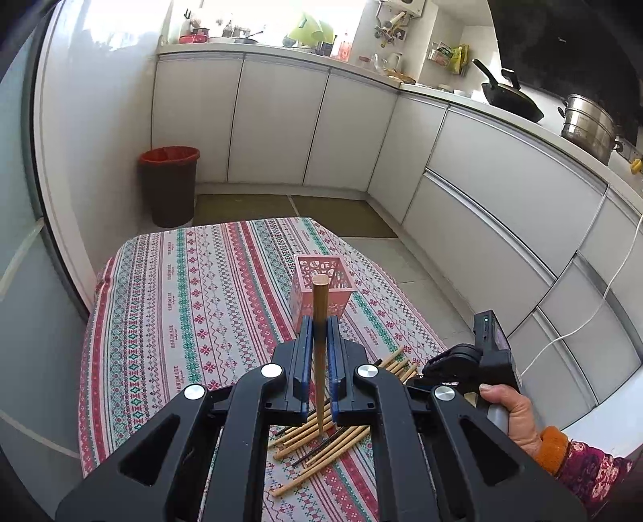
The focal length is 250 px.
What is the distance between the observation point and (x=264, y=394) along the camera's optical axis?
0.069 m

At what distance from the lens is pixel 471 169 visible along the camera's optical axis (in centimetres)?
76.1

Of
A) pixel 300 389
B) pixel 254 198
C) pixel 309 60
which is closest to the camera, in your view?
pixel 300 389

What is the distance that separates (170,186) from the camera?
0.798 m

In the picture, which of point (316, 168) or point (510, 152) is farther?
point (316, 168)

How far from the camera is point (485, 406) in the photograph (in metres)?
0.170

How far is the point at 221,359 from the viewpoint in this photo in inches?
12.21

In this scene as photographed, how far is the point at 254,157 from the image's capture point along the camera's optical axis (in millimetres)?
1109

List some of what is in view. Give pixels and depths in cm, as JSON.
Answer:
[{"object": "pink holder", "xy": [340, 298], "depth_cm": 34.8}]

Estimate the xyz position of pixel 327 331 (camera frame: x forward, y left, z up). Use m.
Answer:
(0.114, -0.003, -0.033)

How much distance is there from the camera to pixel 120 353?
0.256 metres

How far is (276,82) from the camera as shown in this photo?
883 mm

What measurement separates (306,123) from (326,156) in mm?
222

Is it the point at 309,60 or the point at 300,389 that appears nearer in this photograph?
the point at 300,389

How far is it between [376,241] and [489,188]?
60.0cm

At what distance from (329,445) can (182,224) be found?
1.005 m

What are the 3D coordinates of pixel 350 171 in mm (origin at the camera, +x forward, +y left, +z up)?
(1332, -164, 514)

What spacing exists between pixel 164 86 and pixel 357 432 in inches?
51.41
